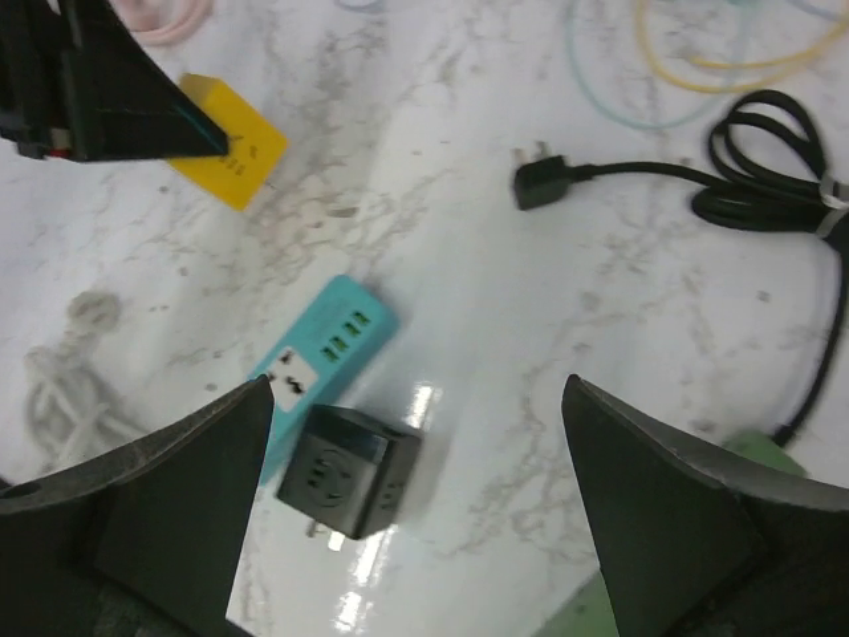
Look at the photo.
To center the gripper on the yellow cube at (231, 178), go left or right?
left
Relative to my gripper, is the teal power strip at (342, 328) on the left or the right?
left
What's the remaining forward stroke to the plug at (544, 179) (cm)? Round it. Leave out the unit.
19
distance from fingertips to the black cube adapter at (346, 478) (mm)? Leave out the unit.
159
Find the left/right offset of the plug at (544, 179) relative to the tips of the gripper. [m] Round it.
0.08 to the right
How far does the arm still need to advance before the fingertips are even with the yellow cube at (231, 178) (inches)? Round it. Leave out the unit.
8
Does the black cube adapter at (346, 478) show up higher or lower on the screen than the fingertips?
lower
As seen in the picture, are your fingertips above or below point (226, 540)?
above
